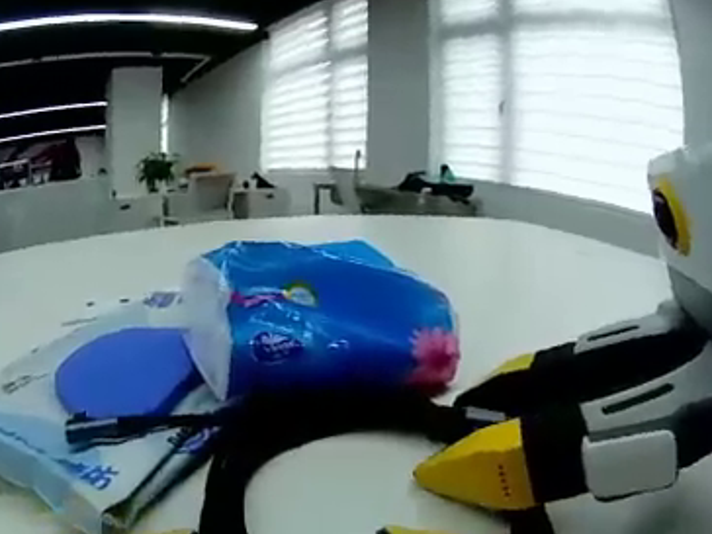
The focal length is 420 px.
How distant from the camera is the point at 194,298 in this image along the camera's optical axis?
207mm

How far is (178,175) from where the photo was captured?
10.977 feet

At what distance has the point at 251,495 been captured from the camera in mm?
132

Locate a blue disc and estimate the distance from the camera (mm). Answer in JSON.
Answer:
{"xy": [128, 370], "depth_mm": 185}

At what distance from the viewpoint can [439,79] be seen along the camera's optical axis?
2658 mm

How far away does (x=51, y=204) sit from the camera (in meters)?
1.105

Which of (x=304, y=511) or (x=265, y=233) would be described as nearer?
(x=304, y=511)

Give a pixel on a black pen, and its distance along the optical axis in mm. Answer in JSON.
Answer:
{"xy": [141, 425], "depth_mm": 145}

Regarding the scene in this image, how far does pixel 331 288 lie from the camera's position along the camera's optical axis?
0.211m

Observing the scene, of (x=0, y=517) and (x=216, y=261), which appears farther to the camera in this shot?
(x=216, y=261)

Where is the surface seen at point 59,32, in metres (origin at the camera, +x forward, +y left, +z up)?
(3.217, 3.099, 2.878)

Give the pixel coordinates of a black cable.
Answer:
(214, 521)

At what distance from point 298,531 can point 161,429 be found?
0.073 meters

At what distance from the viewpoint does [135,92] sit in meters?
4.960

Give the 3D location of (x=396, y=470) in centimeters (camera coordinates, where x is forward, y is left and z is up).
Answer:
(15.4, -1.8, -8.2)

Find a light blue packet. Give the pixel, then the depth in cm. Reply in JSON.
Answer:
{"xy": [44, 435], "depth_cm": 12.0}

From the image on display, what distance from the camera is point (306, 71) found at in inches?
152.39

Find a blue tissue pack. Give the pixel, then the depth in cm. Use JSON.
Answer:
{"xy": [317, 315], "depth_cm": 19.3}

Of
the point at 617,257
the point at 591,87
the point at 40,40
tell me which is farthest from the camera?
the point at 40,40

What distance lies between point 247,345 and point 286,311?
0.100 ft

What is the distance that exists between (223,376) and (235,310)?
0.030 meters

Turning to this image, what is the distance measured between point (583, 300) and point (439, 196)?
1971 millimetres
